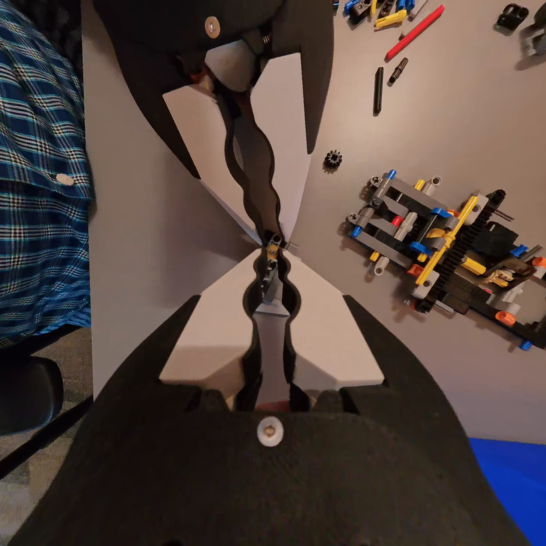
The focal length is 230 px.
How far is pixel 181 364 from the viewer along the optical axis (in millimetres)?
67

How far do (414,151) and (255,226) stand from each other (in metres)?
0.142

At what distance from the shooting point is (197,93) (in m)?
0.106

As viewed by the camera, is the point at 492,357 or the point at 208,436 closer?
the point at 208,436

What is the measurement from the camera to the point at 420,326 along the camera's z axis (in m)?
0.194

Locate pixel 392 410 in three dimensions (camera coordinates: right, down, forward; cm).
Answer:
(3.0, 3.4, 5.7)

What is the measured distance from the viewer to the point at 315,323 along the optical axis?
82 mm

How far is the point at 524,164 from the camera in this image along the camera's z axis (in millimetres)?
175

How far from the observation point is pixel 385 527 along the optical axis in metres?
0.038

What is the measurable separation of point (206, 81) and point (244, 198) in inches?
2.34

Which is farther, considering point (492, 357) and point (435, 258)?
point (492, 357)

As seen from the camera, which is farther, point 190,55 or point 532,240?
point 532,240

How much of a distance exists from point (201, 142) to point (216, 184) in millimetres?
22

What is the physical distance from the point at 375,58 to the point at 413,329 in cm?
21.8

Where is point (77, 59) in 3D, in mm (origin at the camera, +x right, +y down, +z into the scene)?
(-195, -213, 229)

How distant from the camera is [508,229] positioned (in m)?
0.173

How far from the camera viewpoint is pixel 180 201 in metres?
0.201
